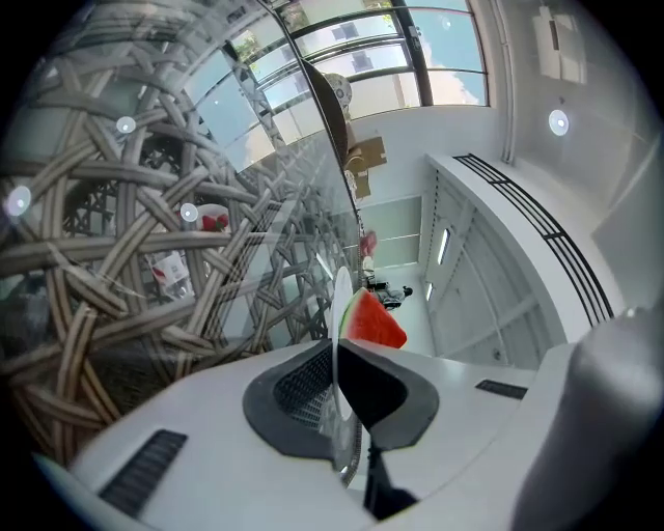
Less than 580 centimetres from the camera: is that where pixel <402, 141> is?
Yes
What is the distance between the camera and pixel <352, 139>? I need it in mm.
2556
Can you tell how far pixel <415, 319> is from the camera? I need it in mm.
4796
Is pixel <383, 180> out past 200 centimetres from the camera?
Yes
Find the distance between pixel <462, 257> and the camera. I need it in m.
2.732
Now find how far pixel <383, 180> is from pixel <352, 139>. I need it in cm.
130.2
